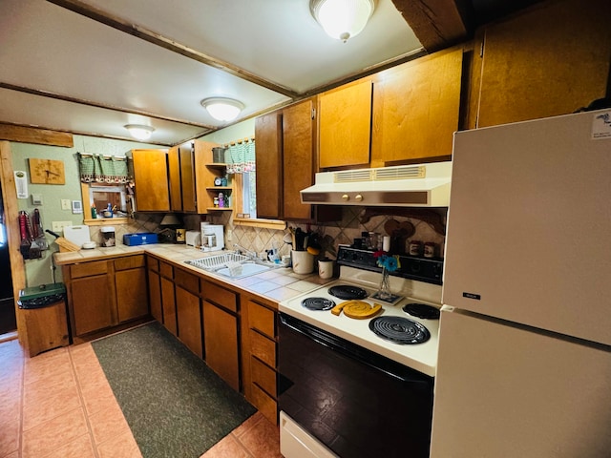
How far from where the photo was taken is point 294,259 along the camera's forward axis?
2014 millimetres

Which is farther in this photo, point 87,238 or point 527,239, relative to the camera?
point 87,238

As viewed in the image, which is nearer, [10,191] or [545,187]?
[545,187]

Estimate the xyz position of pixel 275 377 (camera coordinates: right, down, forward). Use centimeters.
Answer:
(-19, 92, 156)

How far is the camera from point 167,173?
10.6 feet

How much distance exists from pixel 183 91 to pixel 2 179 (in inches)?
93.6

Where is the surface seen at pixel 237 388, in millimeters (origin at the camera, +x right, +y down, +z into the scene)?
(-509, 1192, 1871)

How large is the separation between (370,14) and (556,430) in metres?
1.66

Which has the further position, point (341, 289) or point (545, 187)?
point (341, 289)

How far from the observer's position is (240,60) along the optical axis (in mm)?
1590

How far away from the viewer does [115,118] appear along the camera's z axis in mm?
2609

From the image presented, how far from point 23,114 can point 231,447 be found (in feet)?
11.3

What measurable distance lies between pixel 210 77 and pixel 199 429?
7.92 ft

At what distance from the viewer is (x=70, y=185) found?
307 cm

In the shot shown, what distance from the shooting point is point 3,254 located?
9.52ft

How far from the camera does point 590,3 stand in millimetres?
817

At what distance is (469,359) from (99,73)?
101 inches

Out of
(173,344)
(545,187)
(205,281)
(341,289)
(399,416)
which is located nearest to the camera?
(545,187)

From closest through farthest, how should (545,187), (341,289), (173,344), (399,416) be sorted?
(545,187) < (399,416) < (341,289) < (173,344)

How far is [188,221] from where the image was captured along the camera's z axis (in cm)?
371

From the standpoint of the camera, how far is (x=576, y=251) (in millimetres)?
601

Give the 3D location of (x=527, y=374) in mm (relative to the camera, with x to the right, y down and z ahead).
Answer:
(602, 395, 681)

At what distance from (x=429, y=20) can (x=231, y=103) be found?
5.43 feet
